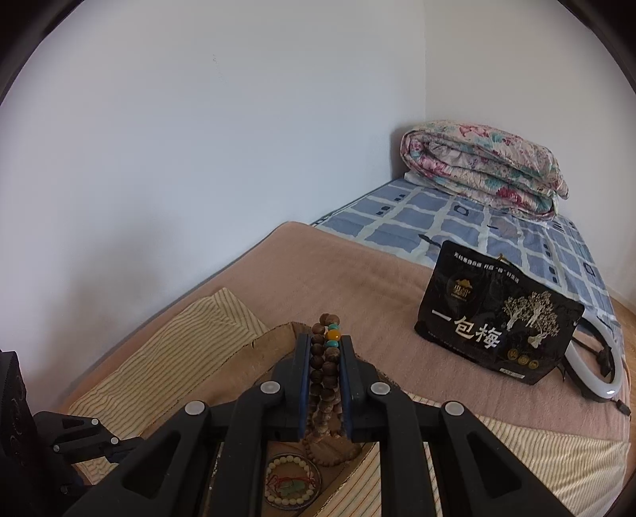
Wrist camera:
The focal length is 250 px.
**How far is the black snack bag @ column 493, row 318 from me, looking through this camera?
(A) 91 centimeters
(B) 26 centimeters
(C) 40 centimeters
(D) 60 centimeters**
(B) 26 centimeters

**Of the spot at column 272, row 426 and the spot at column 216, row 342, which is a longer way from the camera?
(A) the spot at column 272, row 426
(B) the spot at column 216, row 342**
(B) the spot at column 216, row 342

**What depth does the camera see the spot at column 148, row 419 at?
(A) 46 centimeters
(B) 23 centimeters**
(B) 23 centimeters

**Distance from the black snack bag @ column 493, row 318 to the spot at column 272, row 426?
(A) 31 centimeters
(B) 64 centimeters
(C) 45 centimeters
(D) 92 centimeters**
(A) 31 centimeters

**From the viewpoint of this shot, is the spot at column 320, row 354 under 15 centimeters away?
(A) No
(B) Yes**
(B) Yes

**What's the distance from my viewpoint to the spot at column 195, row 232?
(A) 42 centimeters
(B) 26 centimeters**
(A) 42 centimeters

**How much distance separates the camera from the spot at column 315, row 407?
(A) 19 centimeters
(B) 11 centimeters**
(B) 11 centimeters

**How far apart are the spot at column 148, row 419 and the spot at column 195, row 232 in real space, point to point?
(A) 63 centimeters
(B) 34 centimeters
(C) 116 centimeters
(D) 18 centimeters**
(B) 34 centimeters

